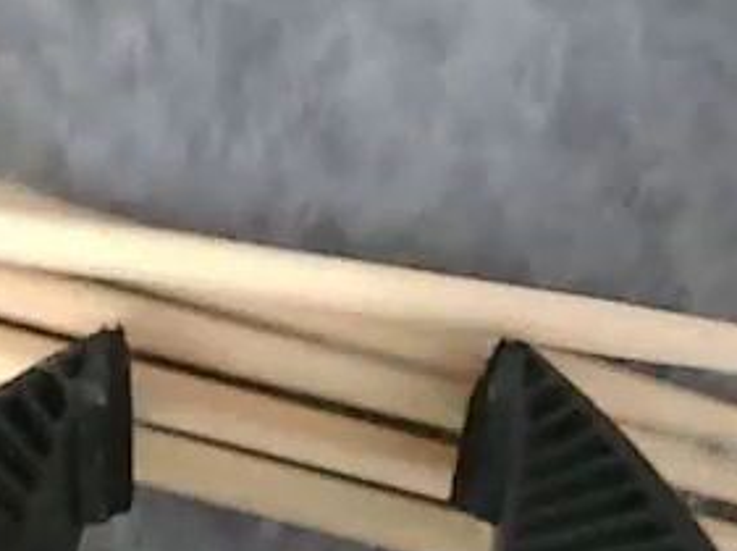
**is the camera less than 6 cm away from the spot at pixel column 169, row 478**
no

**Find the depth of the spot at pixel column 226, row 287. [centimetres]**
The estimated depth of the spot at pixel column 226, row 287 from the camera is 14.0 cm.

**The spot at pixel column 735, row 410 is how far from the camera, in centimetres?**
Relative to the camera, the spot at pixel column 735, row 410 sits at a depth of 15.4 cm.

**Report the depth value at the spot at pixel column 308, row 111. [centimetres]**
From where the picture was taken, the spot at pixel column 308, row 111 is about 14.5 cm away.

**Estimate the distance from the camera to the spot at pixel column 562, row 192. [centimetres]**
The distance between the lens and the spot at pixel column 562, row 192 is 15.1 cm.

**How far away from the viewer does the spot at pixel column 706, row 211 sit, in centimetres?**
The camera sees the spot at pixel column 706, row 211 at a depth of 15.3 cm.

